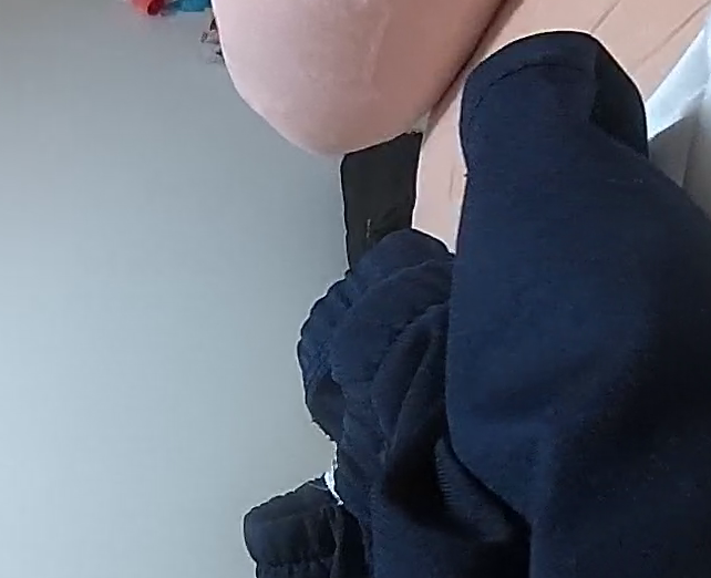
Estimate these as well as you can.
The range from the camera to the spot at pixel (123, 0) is 7.4 feet.
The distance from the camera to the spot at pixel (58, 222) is 6.2 feet.
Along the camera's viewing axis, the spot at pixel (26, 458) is 5.2 feet out.
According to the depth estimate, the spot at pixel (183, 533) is 5.3 feet from the camera.
